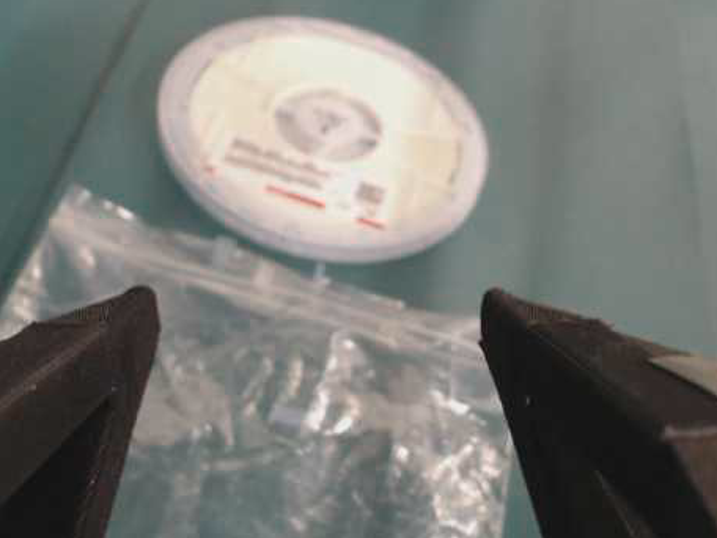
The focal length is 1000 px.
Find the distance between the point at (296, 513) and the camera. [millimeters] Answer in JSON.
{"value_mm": 388}
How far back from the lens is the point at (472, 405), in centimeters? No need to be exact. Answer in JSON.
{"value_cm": 44}
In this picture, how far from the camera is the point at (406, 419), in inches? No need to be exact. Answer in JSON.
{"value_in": 17}
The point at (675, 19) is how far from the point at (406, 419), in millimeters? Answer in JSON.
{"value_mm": 388}
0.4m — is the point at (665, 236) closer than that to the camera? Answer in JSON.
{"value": false}
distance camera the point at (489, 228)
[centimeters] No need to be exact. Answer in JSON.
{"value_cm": 51}
